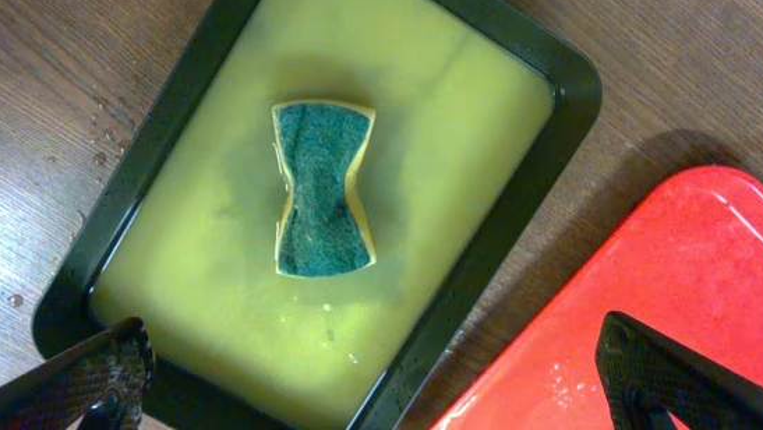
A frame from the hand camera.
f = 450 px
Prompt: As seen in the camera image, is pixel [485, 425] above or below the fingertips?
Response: Below.

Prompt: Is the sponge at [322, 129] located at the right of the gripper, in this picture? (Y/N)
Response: N

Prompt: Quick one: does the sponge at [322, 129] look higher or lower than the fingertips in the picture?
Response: Higher.

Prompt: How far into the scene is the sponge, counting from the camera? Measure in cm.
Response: Around 23.0 centimetres.

